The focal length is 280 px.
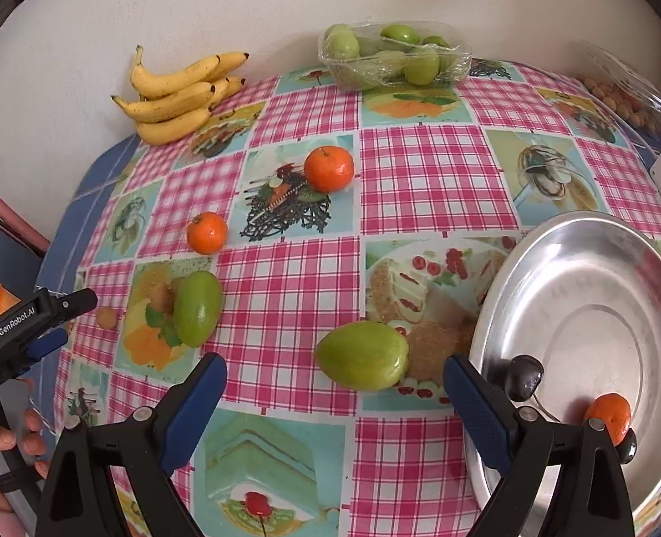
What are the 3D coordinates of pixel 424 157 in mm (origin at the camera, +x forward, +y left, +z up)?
(224, -83, 99)

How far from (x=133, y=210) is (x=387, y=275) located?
0.342m

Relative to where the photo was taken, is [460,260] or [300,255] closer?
[460,260]

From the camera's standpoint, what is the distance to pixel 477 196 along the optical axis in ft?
0.646

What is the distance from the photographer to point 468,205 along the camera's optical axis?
19.6cm

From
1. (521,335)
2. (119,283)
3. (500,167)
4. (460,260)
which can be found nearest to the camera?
(521,335)

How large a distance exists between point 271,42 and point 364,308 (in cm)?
42.3

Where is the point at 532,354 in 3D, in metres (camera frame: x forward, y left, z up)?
(0.138, -0.129, -0.054)

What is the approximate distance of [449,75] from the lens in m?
0.249

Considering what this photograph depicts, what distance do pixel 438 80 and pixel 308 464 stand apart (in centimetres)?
39.4

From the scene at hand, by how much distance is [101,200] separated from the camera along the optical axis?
0.368 metres

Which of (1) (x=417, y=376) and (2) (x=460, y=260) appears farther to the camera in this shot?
(2) (x=460, y=260)

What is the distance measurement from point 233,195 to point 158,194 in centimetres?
13.4

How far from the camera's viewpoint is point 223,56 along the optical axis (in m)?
0.312

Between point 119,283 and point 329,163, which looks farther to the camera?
point 119,283

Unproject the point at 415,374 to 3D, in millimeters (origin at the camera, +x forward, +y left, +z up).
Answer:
(156, -52, -64)

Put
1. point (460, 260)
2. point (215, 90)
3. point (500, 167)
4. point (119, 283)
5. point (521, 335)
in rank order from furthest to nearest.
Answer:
point (215, 90) → point (119, 283) → point (500, 167) → point (460, 260) → point (521, 335)

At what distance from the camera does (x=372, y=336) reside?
141 mm

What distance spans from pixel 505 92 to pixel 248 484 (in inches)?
18.77

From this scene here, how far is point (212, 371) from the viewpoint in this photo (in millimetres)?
96

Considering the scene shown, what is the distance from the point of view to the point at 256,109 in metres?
0.333

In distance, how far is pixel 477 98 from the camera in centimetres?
24.8

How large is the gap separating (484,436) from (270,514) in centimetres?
15.6
